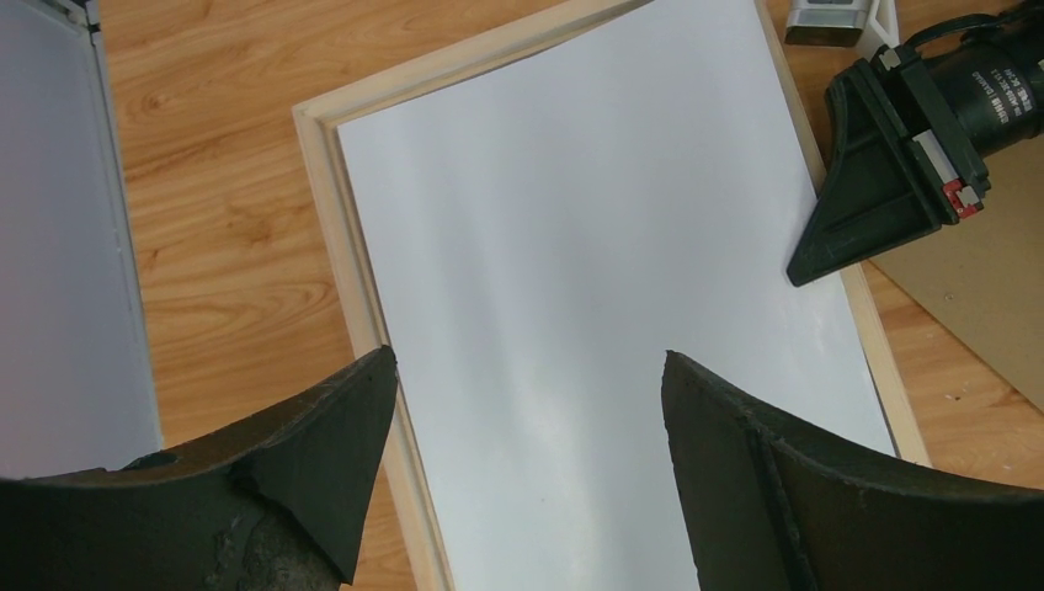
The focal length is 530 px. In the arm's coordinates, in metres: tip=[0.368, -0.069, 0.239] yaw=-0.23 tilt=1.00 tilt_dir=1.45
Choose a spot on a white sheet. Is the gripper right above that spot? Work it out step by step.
White sheet: pixel (581, 187)
Spot straight below the gripper: (578, 359)
Error right in the picture: about 0.001 m
Error up in the picture: about 0.122 m
Picture right, in the arm's axes = (cos(yaw), sin(yaw)) = (cos(-0.23), sin(-0.23)) = (0.974, -0.228)
Picture up, in the arm's axes = (-sin(yaw), cos(yaw)) = (0.228, 0.974)
Move = error right * picture right + error up * picture up = 0.001 * (0.974, -0.228) + 0.122 * (0.228, 0.974) = (0.029, 0.119) m
Goal = tip + move = (0.368, -0.069) + (0.029, 0.119) = (0.397, 0.050) m
Distance to move = sqrt(0.029^2 + 0.119^2) = 0.122 m
Lined up (within 0.02 m)? 0.122 >= 0.02, so no
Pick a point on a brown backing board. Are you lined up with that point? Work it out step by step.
Brown backing board: pixel (969, 270)
Spot straight below the gripper: (578, 359)
Error right in the picture: about 0.250 m
Error up in the picture: about 0.061 m
Picture right, in the arm's axes = (cos(yaw), sin(yaw)) = (cos(-0.23), sin(-0.23)) = (0.974, -0.228)
Picture up, in the arm's axes = (-sin(yaw), cos(yaw)) = (0.228, 0.974)
Move = error right * picture right + error up * picture up = 0.250 * (0.974, -0.228) + 0.061 * (0.228, 0.974) = (0.257, 0.002) m
Goal = tip + move = (0.368, -0.069) + (0.257, 0.002) = (0.625, -0.067) m
Distance to move = sqrt(0.257^2 + 0.002^2) = 0.257 m
Lined up (within 0.02 m)? 0.257 >= 0.02, so no
